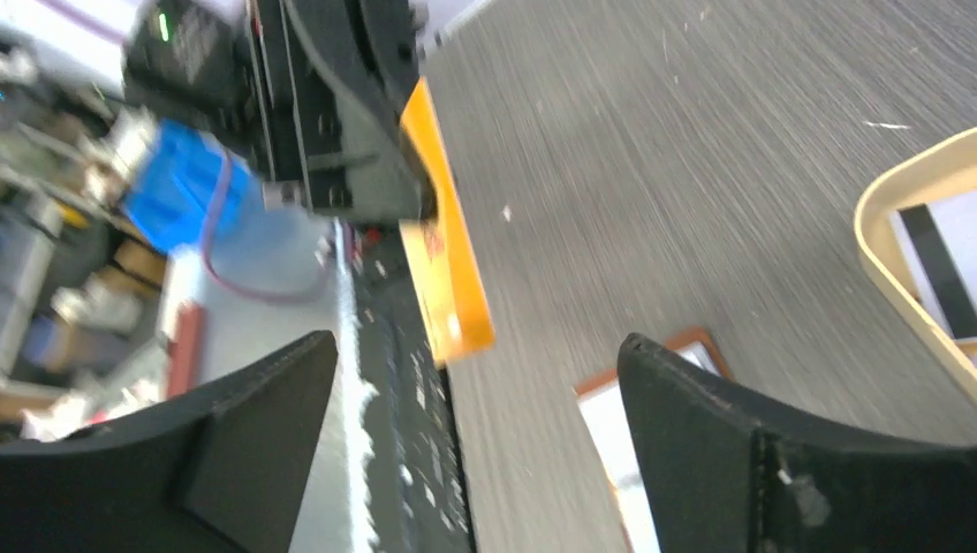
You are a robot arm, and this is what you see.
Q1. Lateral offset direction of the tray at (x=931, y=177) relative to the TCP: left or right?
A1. right

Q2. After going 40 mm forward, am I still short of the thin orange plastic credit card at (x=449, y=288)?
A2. no

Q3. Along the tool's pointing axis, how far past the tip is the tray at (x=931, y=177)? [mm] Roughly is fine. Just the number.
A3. 142

